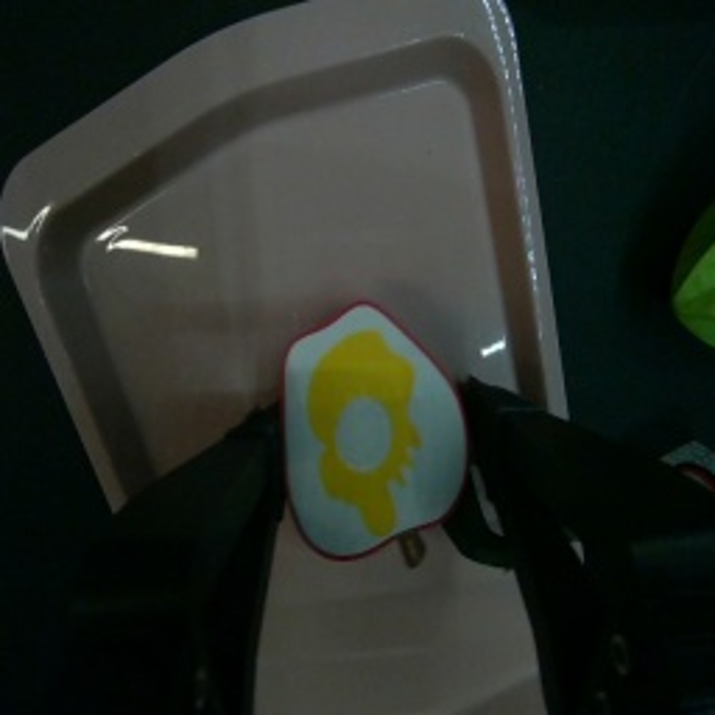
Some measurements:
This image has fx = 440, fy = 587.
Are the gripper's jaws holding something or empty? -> Holding something
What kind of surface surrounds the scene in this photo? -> It is a dark, greenish-black surface in dim light.
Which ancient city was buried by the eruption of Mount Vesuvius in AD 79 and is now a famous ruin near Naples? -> Pompeii
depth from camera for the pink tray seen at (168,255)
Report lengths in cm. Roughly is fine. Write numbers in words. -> fourteen centimetres
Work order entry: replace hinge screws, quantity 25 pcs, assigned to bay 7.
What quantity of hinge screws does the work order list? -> The work order lists 25 pcs of hinge screws.
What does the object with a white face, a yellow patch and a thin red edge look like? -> It looks like a toy apple cut in half, with a short brown stem.
